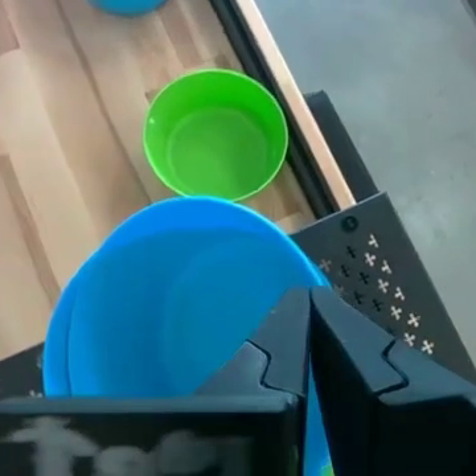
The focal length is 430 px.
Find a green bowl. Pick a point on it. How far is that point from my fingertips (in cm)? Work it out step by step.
Where the fingertips would meet: pixel (319, 309), depth ≈ 10.9 cm
Green bowl: pixel (216, 127), depth ≈ 40.0 cm
Ahead = object depth − fingertip depth = 40.0 − 10.9 = 29.1 cm
Right of the fingertips ≈ -6.7 cm
Down from the fingertips ≈ -11.9 cm
Total distance = √(ahead² + right² + down²) = √(29.1² + (-6.7)² + (-11.9)²) = 32.1 cm
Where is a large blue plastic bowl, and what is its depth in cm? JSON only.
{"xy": [175, 291], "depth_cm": 20.0}
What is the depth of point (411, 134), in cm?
139.5
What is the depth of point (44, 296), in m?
0.358
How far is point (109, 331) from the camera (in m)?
0.187
